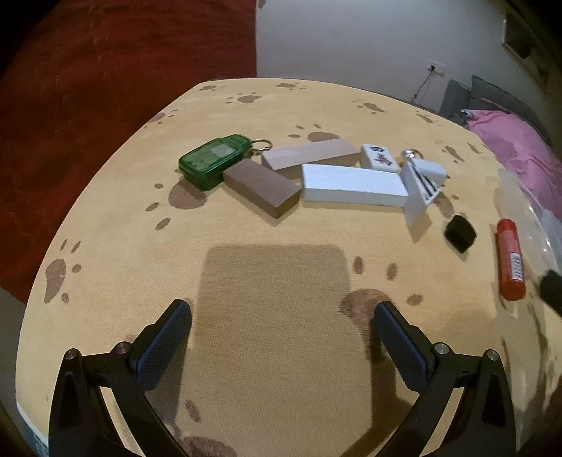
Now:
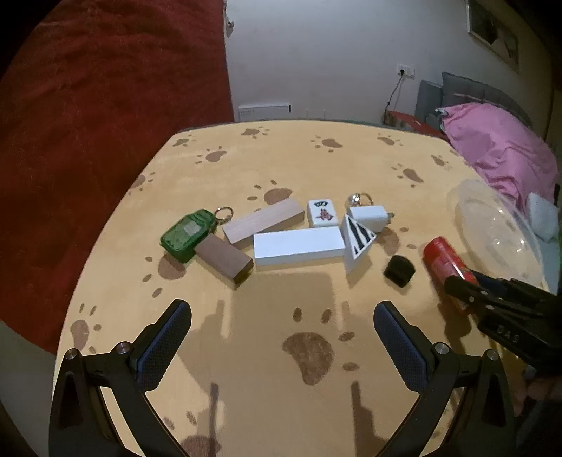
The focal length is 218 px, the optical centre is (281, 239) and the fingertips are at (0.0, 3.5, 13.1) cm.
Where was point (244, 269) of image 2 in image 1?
[292, 198]
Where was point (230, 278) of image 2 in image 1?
[270, 209]
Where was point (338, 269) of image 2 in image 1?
[397, 219]
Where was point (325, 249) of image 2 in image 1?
[386, 192]
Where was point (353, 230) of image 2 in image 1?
[418, 178]
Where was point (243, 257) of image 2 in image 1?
[290, 185]
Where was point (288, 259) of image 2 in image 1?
[344, 197]
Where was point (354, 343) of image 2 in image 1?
[424, 308]
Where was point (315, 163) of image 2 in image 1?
[360, 120]
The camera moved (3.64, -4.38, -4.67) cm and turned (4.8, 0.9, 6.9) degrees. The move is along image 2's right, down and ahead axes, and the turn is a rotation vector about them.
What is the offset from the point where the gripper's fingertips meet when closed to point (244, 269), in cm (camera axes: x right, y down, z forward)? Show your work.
In image 1: (292, 198)
Lens distortion: small
Without the rotation = (292, 198) rotated by (-4.8, -0.9, -6.9) degrees = (285, 216)
Parallax in y = 216 - 269 = -53 px
Pixels from centre = 216 - 239 = -23 px
Depth = (focal length * move down - pixels from centre * move ahead) / parallax = (218 * (-4.38) - (-23) * (-4.67)) / (-53) = (-954.84 - 107.41) / (-53) = -1062.25 / (-53) = 20.0 cm
Right of the camera = (x - centre x) * depth / focal length = (244 - 281) * 20.0 / 218 = -3.4 cm
Down from the camera = (y - centre y) * depth / focal length = (269 - 239) * 20.0 / 218 = 2.8 cm
Offset = (right, down, depth) - fingertips = (-3.4, 2.8, 20.0) - (0.0, 3.5, 13.1) = (-3.4, -0.7, 6.9) cm
Would the fingertips close on that exact spot? no
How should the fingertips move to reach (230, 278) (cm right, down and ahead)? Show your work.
In image 1: (270, 209)
Lens distortion: small
Without the rotation = (270, 209) rotated by (-4.8, -0.9, -6.9) degrees = (264, 229)
Parallax in y = 229 - 278 = -49 px
Pixels from centre = 229 - 239 = -10 px
Depth = (focal length * move down - pixels from centre * move ahead) / parallax = (218 * (-4.38) - (-10) * (-4.67)) / (-49) = (-954.84 - 46.7) / (-49) = -1001.54 / (-49) = 20.4 cm
Right of the camera ~ -4.9 cm
Down from the camera ~ 3.9 cm
Offset = (right, down, depth) - fingertips = (-4.9, 3.9, 20.4) - (0.0, 3.5, 13.1) = (-4.9, 0.4, 7.3) cm
Would the fingertips close on that exact spot? no
